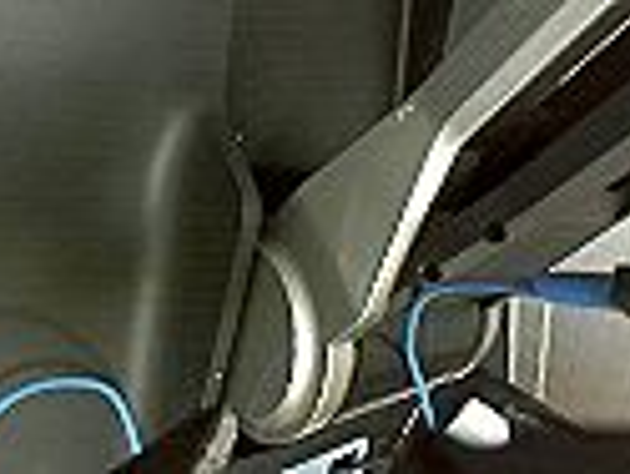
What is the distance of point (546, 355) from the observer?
1.477 meters

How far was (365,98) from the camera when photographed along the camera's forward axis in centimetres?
35.7

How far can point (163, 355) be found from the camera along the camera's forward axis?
0.793 ft

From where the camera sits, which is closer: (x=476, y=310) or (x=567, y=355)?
(x=476, y=310)

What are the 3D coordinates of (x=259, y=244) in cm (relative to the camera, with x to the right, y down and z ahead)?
(-2.9, 0.4, 23.0)

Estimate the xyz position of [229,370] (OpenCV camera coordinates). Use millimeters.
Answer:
(-48, 75, 249)

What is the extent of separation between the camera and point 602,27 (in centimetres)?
17.6

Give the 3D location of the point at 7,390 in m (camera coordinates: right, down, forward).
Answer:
(-0.143, 0.072, 0.196)

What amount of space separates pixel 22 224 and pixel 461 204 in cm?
19.4

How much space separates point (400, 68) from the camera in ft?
1.230

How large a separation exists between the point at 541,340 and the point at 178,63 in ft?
5.023

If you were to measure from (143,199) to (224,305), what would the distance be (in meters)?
0.068

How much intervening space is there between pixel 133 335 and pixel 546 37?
9.06 inches

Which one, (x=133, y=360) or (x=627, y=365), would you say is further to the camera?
(x=627, y=365)

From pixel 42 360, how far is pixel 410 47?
340mm

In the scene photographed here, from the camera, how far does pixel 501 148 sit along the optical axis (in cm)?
21.1

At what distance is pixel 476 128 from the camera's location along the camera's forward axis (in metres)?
0.195

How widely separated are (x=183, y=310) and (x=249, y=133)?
0.404ft

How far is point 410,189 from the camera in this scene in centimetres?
19.8

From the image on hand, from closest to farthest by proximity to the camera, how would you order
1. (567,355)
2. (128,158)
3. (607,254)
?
(128,158) < (607,254) < (567,355)

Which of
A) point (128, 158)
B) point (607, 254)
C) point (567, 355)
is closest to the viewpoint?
point (128, 158)

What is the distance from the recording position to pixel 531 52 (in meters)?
0.179

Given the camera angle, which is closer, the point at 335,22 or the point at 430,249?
the point at 430,249
